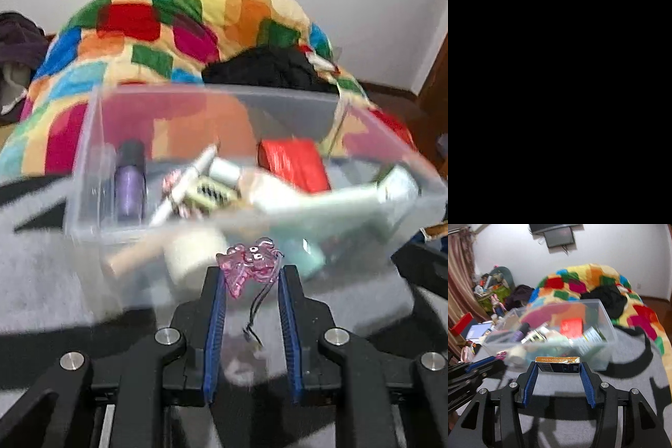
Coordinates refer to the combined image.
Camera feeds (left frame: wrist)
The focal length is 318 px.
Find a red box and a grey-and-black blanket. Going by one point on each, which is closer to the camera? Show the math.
Red box: pixel (295, 165), depth ≈ 28.0 cm
Grey-and-black blanket: pixel (11, 292), depth ≈ 14.9 cm
Compare the depths: 14.9 < 28.0
Answer: grey-and-black blanket
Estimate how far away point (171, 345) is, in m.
0.074
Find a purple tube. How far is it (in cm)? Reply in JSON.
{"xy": [130, 186], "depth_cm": 21.8}
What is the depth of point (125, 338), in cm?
15.4
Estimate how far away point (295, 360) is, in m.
0.073
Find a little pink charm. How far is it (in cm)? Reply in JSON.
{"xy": [248, 266], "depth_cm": 13.2}
